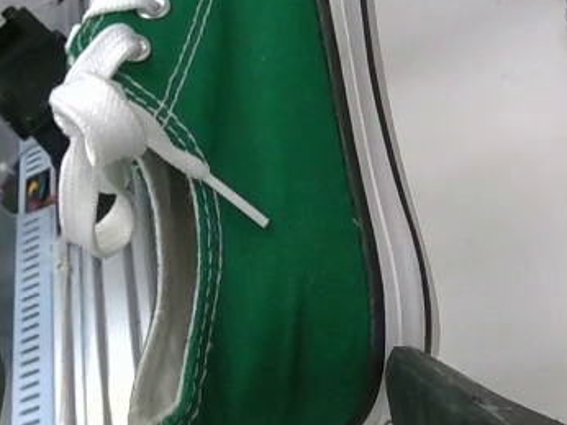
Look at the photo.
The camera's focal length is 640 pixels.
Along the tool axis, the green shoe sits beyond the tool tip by seventy-six millimetres.
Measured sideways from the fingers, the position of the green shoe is seven millimetres to the right.
